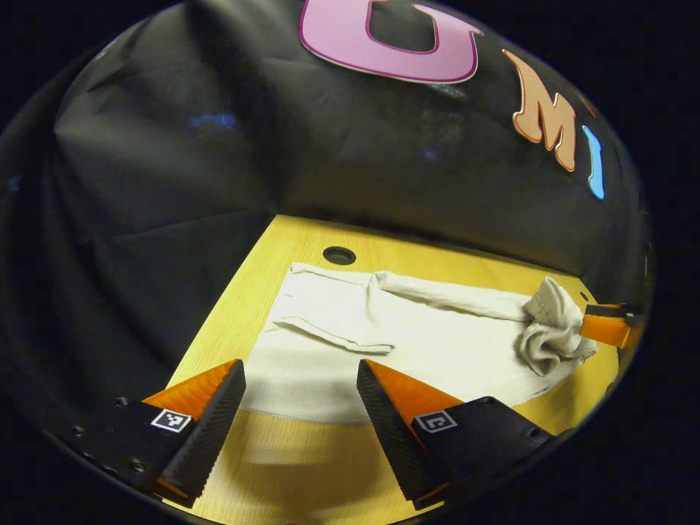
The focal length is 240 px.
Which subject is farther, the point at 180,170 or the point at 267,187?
the point at 267,187

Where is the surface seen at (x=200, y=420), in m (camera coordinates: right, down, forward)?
(-0.057, 0.076, 0.060)

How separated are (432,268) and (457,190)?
168 millimetres

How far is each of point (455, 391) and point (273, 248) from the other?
1.123 feet

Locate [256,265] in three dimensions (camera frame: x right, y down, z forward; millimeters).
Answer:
(-132, 5, 310)

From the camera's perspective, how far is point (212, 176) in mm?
330

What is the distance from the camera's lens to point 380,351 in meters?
0.220

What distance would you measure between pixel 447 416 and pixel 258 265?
304mm

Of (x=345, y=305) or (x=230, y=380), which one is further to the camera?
(x=345, y=305)

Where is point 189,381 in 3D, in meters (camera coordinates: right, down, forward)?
(-0.085, 0.077, 0.090)

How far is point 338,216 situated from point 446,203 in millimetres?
212

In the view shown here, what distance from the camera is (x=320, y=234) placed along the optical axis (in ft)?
1.408

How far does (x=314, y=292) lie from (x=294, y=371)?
4.80 inches

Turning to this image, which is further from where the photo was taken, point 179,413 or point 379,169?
point 379,169

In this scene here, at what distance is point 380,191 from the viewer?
0.393 m

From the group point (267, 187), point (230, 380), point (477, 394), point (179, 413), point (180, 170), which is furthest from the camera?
point (267, 187)

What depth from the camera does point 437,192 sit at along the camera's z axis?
0.386 metres

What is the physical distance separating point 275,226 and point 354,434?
401 mm

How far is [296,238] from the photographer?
400mm

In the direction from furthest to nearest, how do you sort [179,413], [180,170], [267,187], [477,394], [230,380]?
[267,187] → [180,170] → [477,394] → [230,380] → [179,413]

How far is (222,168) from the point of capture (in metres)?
0.332

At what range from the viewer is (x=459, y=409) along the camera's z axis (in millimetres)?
74

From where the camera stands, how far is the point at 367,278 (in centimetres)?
32.6
